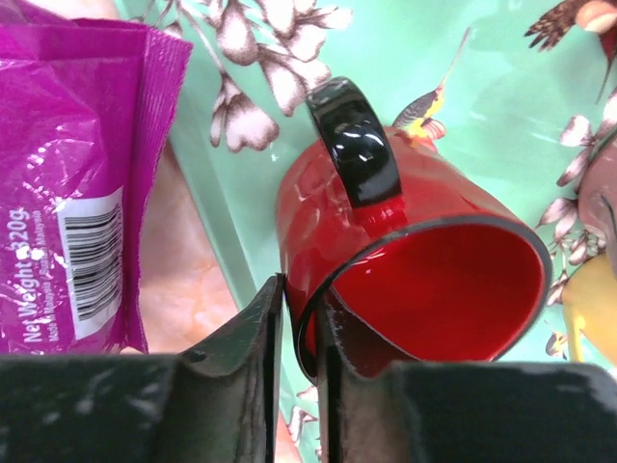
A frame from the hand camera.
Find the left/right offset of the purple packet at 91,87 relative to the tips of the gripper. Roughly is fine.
Left: 5 centimetres.

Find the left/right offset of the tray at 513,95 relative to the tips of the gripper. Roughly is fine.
Right: 11 centimetres.

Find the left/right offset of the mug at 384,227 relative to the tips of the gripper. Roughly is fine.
Right: 3 centimetres.

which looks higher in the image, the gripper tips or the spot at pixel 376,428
The gripper tips are higher in the image.

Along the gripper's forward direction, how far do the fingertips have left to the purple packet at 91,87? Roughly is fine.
1 centimetre.

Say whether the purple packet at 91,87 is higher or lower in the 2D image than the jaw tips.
The purple packet at 91,87 is higher in the 2D image.

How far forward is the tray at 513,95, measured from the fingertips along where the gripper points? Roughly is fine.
9 centimetres.

